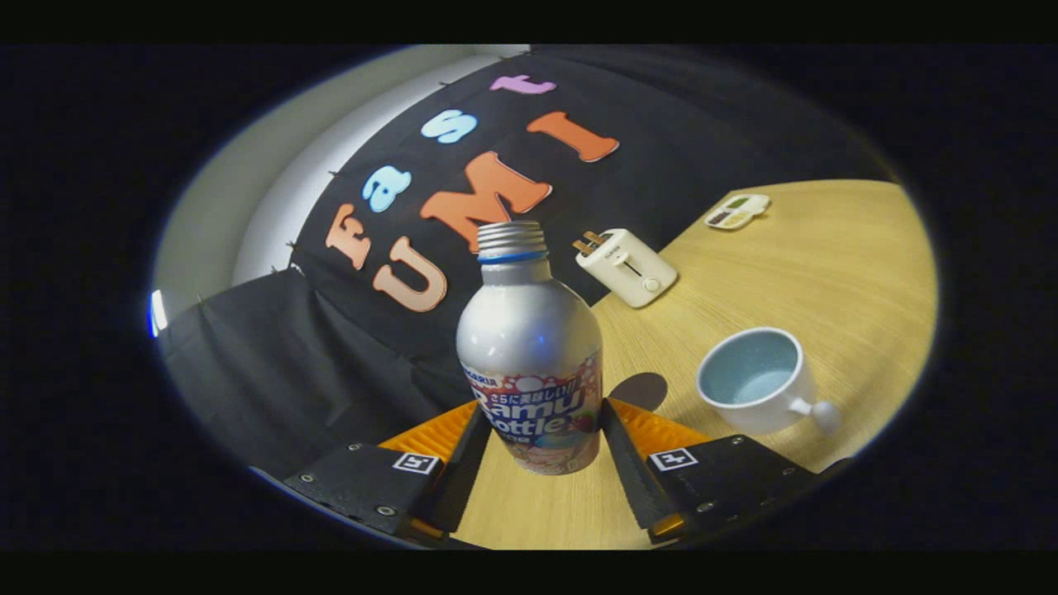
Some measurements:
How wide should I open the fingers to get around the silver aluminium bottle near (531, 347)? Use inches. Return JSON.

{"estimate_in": 2.5}

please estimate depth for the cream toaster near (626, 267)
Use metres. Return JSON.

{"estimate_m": 0.503}

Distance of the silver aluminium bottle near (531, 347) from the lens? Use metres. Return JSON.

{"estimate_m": 0.100}

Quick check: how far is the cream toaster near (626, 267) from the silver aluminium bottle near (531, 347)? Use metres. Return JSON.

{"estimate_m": 0.455}

